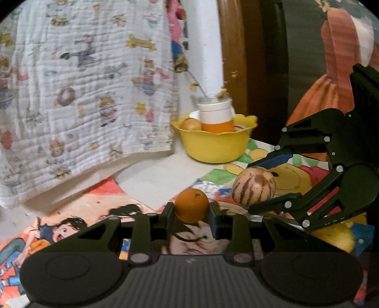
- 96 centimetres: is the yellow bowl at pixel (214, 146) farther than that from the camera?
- nope
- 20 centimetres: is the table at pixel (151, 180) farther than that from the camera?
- yep
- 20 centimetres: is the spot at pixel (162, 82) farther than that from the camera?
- yep
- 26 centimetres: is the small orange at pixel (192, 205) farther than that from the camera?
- nope
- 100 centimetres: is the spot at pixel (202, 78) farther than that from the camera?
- nope
